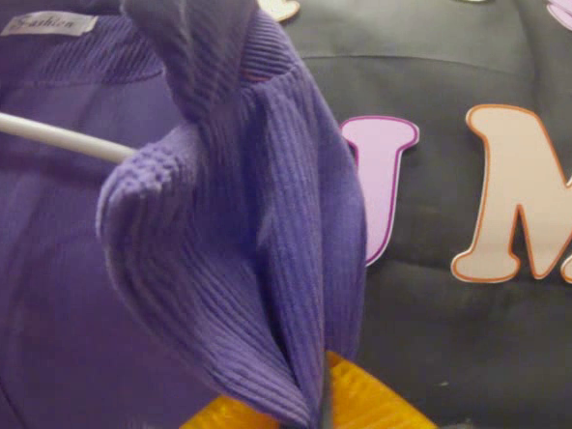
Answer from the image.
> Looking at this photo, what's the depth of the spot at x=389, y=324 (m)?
About 0.429 metres
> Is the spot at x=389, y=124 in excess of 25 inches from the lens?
No
